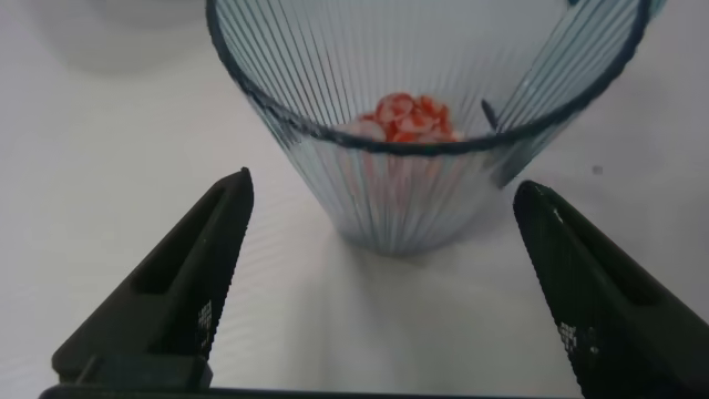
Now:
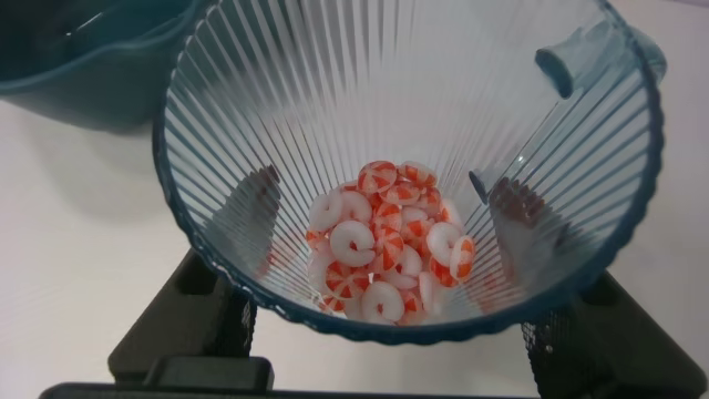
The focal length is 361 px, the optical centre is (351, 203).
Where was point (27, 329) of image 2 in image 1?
[20, 178]
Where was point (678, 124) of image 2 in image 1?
out of view
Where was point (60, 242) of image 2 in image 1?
[53, 96]
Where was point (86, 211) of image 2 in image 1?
[81, 66]
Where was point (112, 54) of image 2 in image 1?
out of view
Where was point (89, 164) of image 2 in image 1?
[82, 20]
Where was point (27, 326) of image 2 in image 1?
[20, 175]
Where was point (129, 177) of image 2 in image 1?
[126, 33]
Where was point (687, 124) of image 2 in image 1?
out of view
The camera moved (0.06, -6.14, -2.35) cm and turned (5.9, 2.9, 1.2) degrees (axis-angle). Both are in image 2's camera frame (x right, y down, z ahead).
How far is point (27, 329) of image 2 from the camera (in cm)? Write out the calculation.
Match in image 1: (20, 178)
Lens distortion: small
Corrected for the turn = (20, 178) rotated by (-5.9, -2.9, -1.2) degrees = (-15, 222)
Shift in y = 222 - 329 = -107 px
Pixels from centre = 222 - 203 = 19 px
Depth = (focal length · move down - pixels from centre · move ahead) / shift = (361 · (-6.14) - 19 · (-2.35)) / (-107) = (-2216.54 - (-44.65)) / (-107) = -2171.89 / (-107) = 20.3 cm
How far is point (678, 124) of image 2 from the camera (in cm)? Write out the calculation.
Match in image 1: out of view, so can't triangulate
Estimated depth ≈ 25.7 cm
